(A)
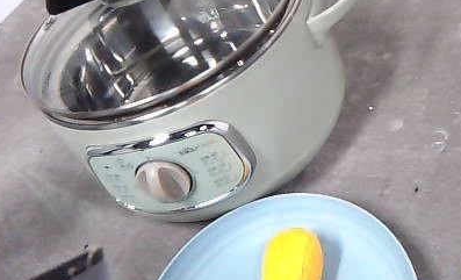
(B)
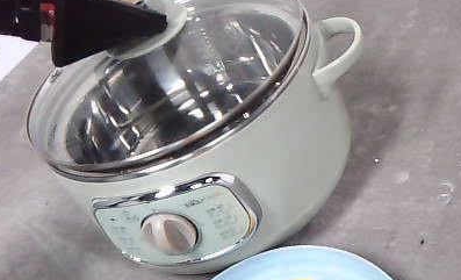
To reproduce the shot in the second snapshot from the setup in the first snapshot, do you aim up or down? up
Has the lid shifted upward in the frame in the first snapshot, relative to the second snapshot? yes
